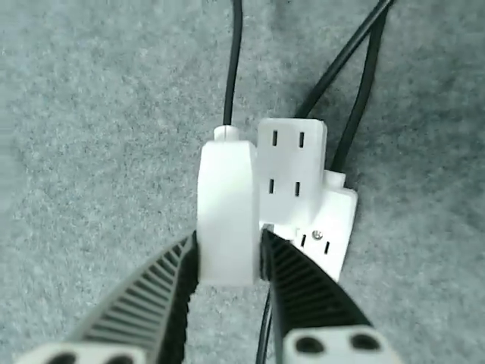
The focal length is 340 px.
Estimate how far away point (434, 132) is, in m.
0.18
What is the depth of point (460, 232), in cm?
18.2
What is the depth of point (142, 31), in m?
0.24
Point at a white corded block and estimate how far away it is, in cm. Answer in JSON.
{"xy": [227, 205], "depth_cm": 12.6}
